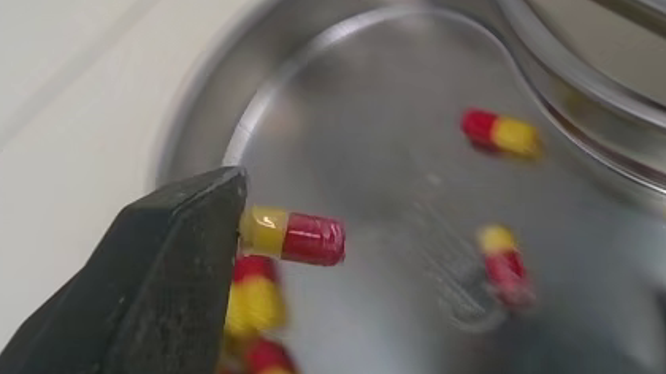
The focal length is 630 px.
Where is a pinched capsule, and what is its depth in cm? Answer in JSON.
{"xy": [489, 130], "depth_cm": 15.3}
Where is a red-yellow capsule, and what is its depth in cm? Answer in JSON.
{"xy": [279, 233], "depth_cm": 10.9}
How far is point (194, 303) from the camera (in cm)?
7.7
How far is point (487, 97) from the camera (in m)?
0.159
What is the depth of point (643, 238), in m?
0.128
